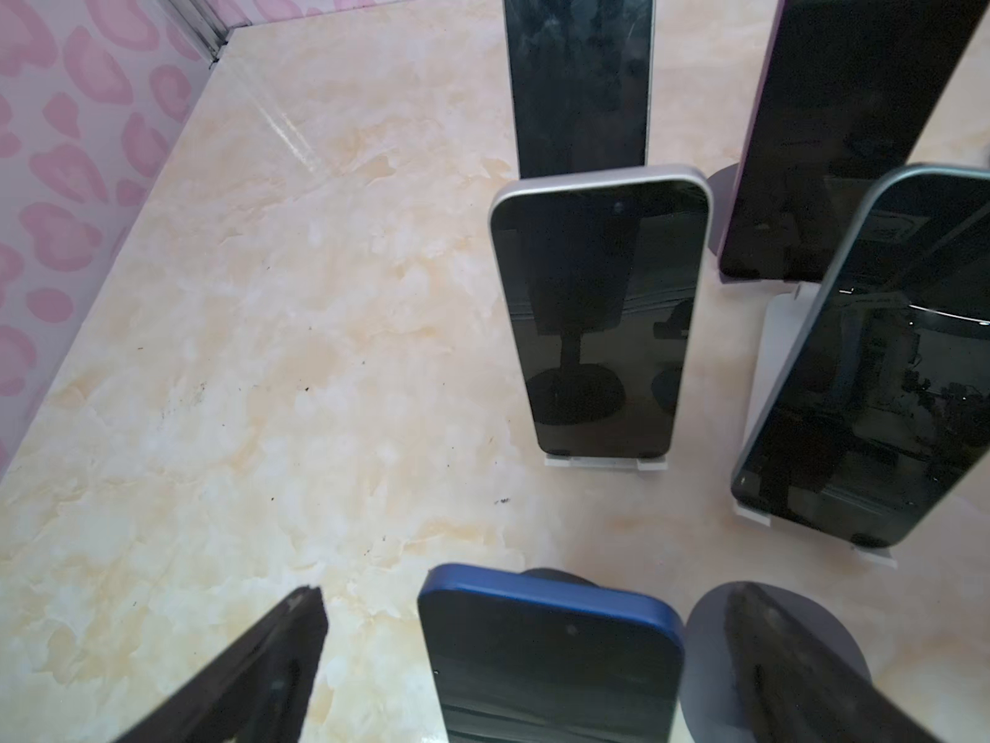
So, the dark phone at pixel (580, 84) or the blue phone at pixel (549, 663), which would you say is farther from the gripper's fingertips?
the dark phone

which way should the gripper go, right or left, to give the silver phone at pixel (600, 314) more room?
left

Without touching the camera, which way should the teal phone at pixel (922, 360) be moved sideways so that it's centred horizontally in the frame?
left

In the picture, would the purple phone at pixel (832, 129) be moved right or left to get to the blue phone at pixel (549, 663)?
left

Down or up in the picture: which way must the purple phone at pixel (832, 129) go to end up at the teal phone at pixel (922, 360)?
down

If the robot picked up the blue phone at pixel (549, 663) and carried it over to the silver phone at pixel (600, 314), would it move up or down in the image?
up

Would the gripper's fingertips pass the silver phone at pixel (600, 314) on a forward move of 4.3 centimeters?
no

